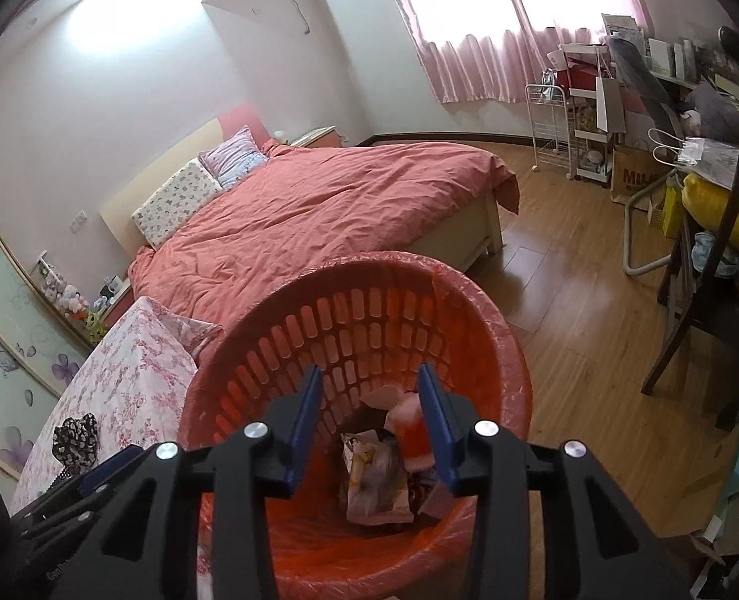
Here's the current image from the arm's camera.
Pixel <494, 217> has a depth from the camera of 1157 millimetres.
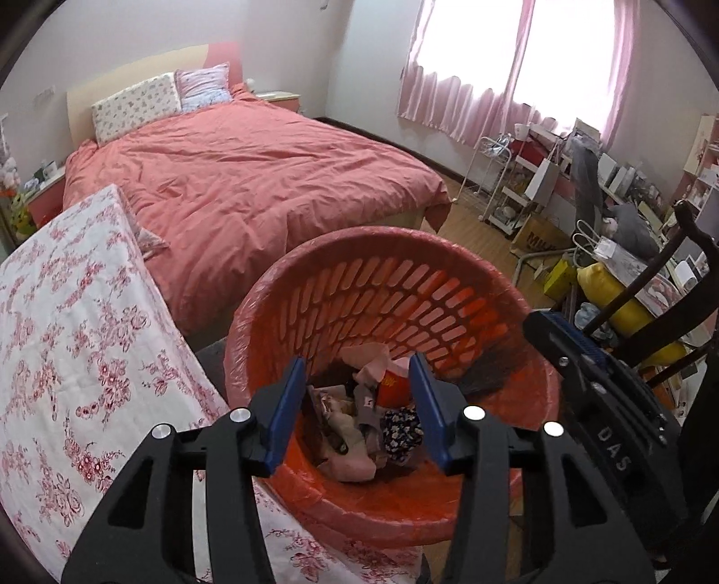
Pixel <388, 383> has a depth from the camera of 368 millimetres.
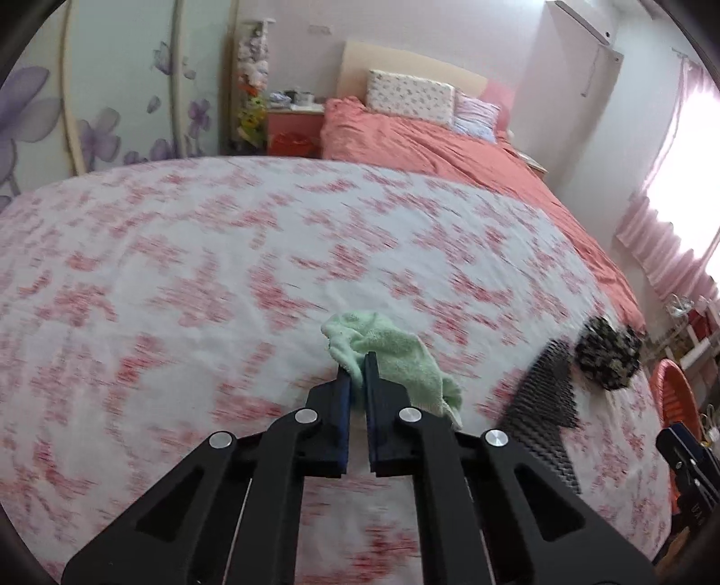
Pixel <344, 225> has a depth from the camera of 253 millimetres.
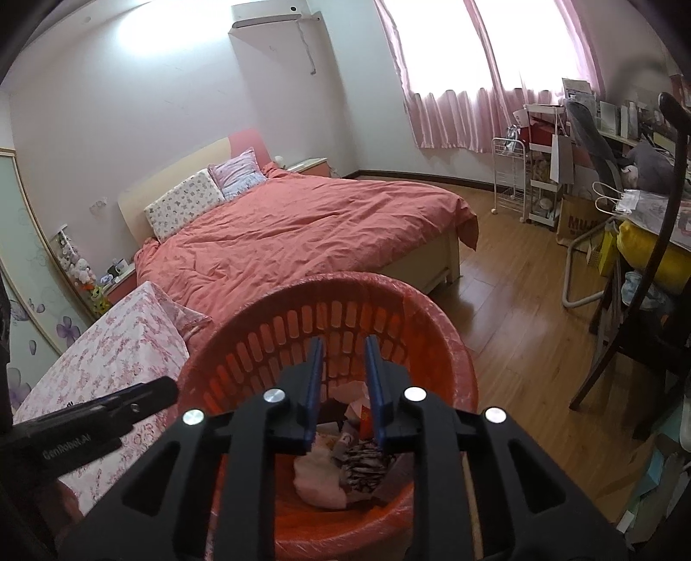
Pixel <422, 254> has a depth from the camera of 1049 millimetres.
